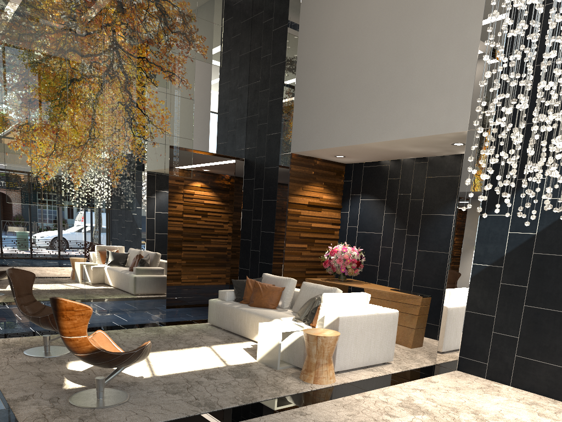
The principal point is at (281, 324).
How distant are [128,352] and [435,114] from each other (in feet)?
15.1

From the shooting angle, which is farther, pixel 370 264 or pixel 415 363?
pixel 370 264

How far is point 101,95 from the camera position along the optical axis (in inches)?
249

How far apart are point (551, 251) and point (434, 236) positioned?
2603 millimetres

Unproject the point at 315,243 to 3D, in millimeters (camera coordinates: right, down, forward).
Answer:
(635, -1487, 8623)

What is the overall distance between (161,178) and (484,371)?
5.88m

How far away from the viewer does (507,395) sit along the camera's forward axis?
4950 mm

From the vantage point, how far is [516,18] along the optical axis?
195 inches

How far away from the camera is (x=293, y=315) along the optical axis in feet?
20.9

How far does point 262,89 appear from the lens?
8.36 metres

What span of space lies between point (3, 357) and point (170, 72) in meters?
4.58

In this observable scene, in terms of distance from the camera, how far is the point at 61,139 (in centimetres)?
614

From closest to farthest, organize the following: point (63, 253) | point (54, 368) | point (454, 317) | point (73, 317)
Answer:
1. point (73, 317)
2. point (54, 368)
3. point (454, 317)
4. point (63, 253)

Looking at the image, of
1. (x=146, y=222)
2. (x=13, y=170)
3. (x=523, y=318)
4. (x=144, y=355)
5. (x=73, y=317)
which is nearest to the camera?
(x=73, y=317)

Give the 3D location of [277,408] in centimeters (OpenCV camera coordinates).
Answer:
(-3, 74, 417)

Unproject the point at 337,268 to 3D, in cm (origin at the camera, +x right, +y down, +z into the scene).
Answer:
(95, -95, 795)

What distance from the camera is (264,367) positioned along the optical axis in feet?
17.5

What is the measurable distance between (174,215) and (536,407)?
29.9 ft

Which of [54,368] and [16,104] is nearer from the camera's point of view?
[54,368]

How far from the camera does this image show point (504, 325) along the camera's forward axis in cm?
528

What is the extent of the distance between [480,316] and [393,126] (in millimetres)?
2769

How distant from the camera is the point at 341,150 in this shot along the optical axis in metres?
7.31

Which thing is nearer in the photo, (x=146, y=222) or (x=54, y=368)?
(x=54, y=368)
